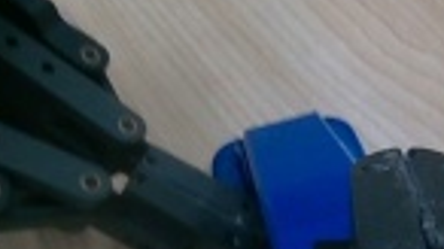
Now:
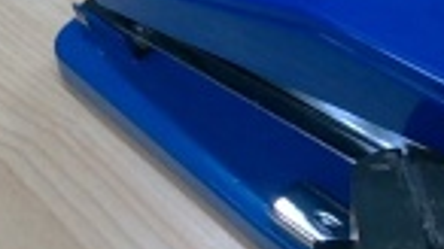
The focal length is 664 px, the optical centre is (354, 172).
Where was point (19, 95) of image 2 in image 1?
hidden
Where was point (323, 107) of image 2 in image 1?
out of view
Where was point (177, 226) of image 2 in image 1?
out of view
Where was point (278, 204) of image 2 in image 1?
out of view
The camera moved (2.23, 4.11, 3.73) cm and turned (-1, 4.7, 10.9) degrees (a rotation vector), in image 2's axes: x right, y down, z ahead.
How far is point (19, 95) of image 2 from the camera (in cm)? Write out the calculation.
Same point in image 1: hidden, so can't triangulate
Depth by eye ≈ 17.2 cm
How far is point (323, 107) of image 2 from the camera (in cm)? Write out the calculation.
Same point in image 1: out of view, so can't triangulate
Depth by eye ≈ 11.5 cm
